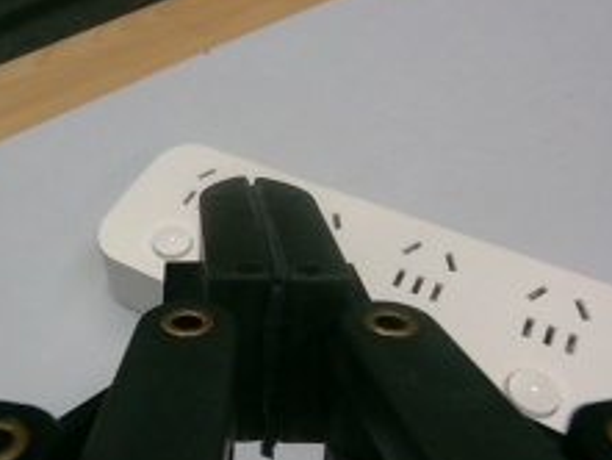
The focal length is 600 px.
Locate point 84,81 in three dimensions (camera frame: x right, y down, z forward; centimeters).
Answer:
(-14.1, -9.5, 37.0)

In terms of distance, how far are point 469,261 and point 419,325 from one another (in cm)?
14.9

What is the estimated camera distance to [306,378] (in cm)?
8.9

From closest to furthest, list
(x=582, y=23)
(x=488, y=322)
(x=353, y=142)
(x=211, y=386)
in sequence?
(x=211, y=386), (x=488, y=322), (x=353, y=142), (x=582, y=23)

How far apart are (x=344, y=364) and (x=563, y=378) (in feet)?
0.460

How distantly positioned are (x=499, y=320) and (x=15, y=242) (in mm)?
204

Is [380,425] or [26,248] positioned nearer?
[380,425]

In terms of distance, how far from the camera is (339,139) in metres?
0.311

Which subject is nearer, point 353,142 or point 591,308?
point 591,308

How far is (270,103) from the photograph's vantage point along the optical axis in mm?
328

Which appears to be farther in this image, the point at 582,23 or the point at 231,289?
the point at 582,23

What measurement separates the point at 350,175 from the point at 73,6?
1.759 m

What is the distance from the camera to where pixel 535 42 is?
0.366 meters

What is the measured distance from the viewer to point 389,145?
308 mm

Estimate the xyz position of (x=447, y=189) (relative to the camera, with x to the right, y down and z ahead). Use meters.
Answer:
(0.063, -0.018, 0.289)

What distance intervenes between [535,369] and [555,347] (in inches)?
0.45

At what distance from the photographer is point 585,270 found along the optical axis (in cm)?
26.2

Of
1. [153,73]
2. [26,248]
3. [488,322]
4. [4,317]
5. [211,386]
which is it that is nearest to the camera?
[211,386]

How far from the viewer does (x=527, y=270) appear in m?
0.222

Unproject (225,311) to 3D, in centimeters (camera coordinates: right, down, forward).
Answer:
(-1.1, 1.1, 7.8)

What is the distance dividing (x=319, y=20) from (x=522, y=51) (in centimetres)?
11.6

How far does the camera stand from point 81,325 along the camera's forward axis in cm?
23.3

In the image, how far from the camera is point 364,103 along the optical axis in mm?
329
